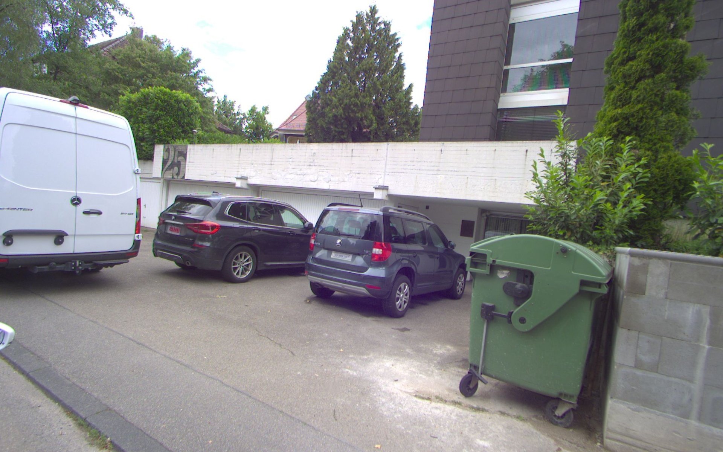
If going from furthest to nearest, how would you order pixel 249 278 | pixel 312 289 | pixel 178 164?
pixel 178 164, pixel 249 278, pixel 312 289

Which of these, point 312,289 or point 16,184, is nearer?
point 16,184

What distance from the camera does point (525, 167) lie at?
8.09 m

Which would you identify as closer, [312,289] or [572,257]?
[572,257]

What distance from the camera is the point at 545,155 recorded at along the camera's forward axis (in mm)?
4671

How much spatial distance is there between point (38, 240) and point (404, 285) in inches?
201

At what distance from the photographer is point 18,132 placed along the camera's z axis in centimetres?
470

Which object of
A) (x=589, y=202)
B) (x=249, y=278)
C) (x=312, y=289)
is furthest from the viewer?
(x=249, y=278)

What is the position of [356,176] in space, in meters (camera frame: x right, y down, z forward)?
(-0.19, -1.58, 10.31)

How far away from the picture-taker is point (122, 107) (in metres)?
16.9

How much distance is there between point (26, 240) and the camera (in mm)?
4799

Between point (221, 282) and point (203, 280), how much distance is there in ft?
1.06

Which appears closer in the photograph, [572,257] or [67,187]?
[572,257]

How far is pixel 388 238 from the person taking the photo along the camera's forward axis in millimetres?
5633

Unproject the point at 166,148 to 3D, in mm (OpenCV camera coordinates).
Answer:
(-7940, -3378, 14995)

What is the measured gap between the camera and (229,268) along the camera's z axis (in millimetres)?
6859

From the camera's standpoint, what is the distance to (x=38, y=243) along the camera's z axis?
16.0ft

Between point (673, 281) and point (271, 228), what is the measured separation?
6638 mm

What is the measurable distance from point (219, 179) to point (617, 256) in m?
12.5

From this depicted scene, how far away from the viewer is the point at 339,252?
5877mm

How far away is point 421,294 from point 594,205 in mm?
3381

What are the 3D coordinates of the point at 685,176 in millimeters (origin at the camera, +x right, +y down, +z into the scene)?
(3441, -613, 3963)

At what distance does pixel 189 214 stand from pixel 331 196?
5260 mm
